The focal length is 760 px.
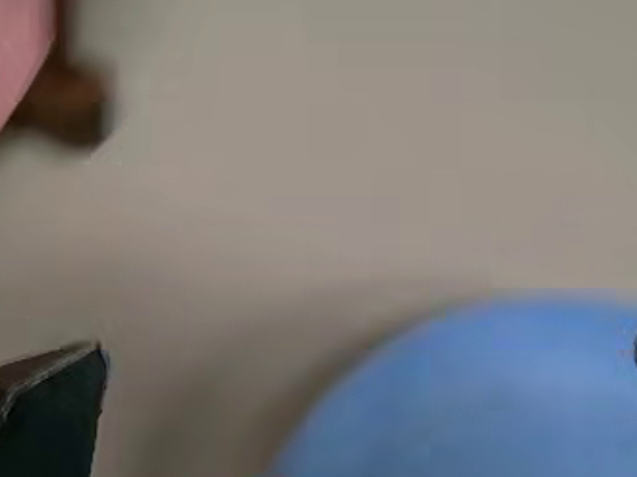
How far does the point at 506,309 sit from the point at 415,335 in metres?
0.024

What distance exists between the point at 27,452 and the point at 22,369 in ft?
0.042

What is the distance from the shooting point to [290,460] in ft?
0.533

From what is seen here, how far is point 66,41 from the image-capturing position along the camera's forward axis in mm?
211

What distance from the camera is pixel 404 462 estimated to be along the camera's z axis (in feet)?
0.546

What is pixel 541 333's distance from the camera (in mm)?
192

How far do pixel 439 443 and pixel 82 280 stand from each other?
0.305 feet

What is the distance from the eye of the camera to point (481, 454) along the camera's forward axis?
0.171m

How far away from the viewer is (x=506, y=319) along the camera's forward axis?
0.628 ft

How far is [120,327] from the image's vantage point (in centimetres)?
17.7

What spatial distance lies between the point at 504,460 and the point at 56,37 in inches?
6.18

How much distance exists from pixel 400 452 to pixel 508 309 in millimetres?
49

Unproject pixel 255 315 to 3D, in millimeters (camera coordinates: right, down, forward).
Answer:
(-16, 19, 188)

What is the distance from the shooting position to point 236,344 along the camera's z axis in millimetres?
180

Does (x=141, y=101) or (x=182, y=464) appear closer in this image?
(x=182, y=464)

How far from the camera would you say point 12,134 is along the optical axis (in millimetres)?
210

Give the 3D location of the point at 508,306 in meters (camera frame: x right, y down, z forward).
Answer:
(0.048, 0.017, 0.195)

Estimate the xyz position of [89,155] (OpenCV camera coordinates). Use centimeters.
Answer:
(-6.3, -2.3, 21.2)

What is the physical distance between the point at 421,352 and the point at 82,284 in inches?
3.30
